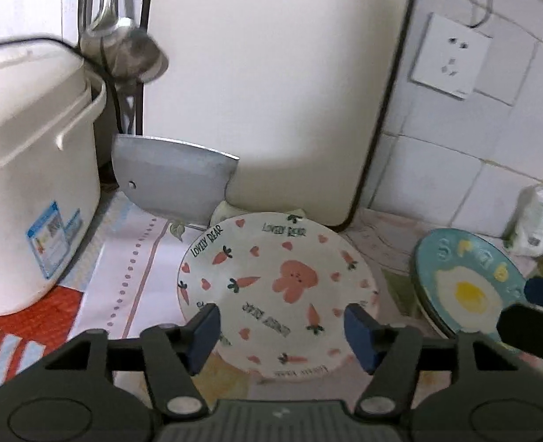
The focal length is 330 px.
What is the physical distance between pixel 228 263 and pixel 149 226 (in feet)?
0.365

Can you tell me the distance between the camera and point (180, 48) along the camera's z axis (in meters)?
0.309

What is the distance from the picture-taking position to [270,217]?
15.48 inches

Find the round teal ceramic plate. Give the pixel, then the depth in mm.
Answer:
[465, 278], 375 mm

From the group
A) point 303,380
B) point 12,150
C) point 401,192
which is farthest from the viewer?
point 401,192

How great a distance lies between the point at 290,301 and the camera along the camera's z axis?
0.339 m

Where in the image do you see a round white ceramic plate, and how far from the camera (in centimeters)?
(275,295), 34.1 centimeters

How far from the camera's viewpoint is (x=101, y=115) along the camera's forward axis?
0.343 meters

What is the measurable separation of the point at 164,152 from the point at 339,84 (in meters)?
0.213

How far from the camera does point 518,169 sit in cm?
41.4

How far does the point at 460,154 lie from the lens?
0.411 metres

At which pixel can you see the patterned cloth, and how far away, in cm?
(10,331), 24.5 cm

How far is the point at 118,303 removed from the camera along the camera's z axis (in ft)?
0.983

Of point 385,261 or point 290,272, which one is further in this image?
point 385,261

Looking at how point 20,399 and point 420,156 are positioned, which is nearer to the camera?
point 20,399

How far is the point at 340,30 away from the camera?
29.4 cm

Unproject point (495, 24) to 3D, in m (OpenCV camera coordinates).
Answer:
(0.273, -0.246, 0.281)

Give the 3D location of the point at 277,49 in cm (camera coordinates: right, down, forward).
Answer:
(0.5, -17.7, 30.9)

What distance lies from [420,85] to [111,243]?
0.415 meters

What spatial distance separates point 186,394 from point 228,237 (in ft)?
1.009
